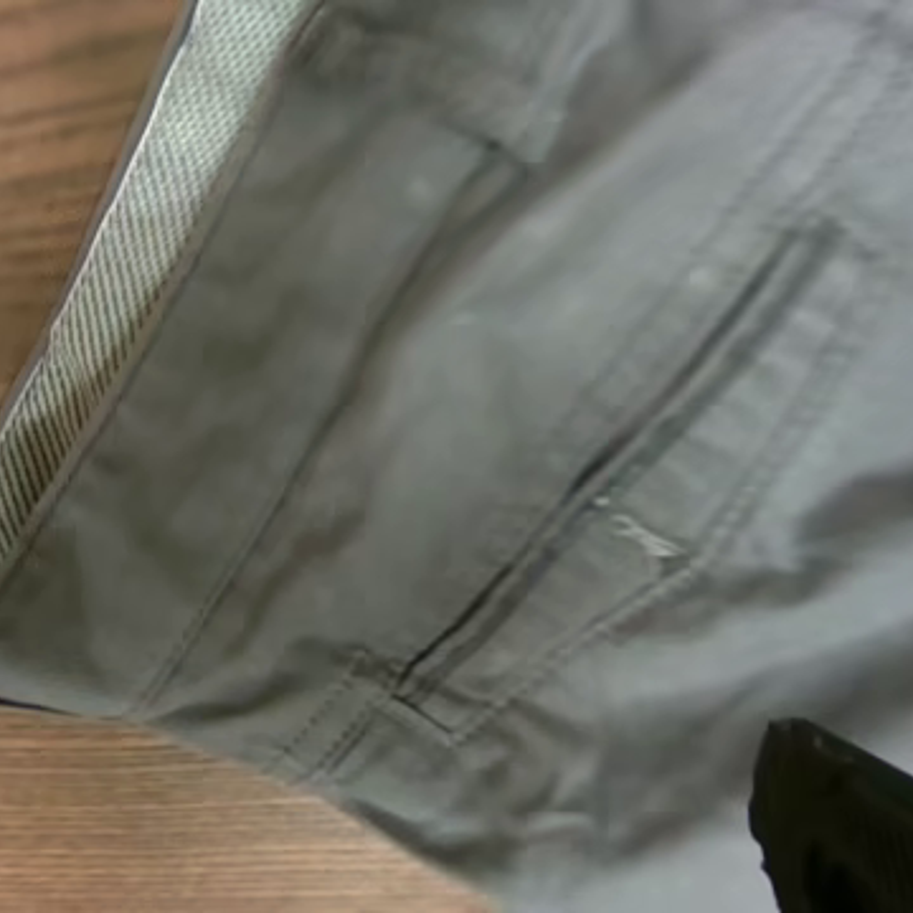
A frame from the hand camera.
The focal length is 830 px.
Prompt: From the tips of the fingers, how far is it to the mid-grey woven shorts located at <587, 427> (cm)? Answer in JSON.
Response: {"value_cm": 9.3}

